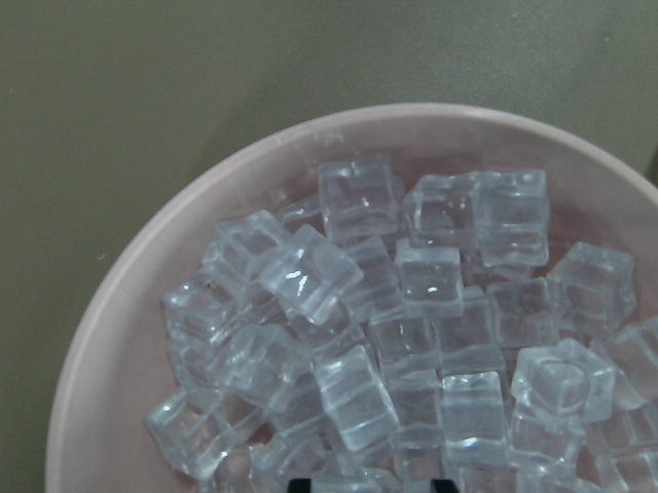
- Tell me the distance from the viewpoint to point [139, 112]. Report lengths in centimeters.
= 22.2
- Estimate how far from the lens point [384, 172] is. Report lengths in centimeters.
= 15.4
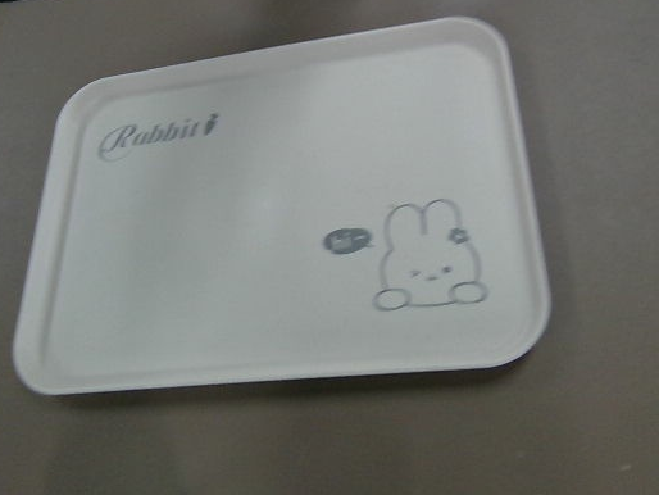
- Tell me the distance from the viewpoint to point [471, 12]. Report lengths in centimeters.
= 39.0
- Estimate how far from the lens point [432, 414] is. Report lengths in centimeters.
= 30.7
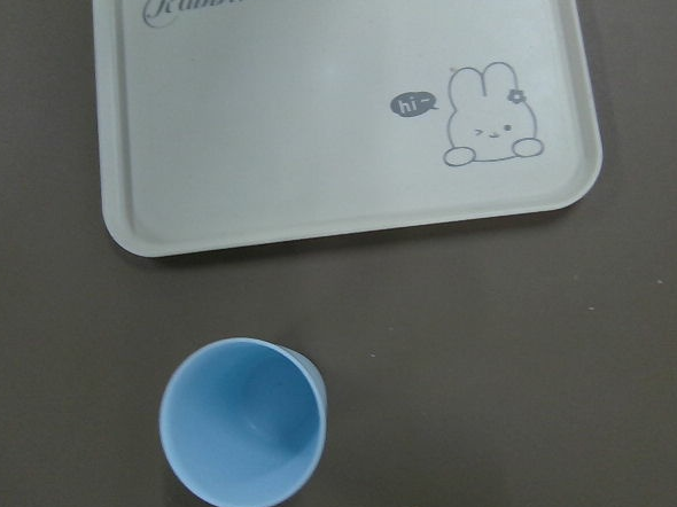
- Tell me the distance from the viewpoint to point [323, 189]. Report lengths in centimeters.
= 33.5
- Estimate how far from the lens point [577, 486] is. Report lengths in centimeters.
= 29.8
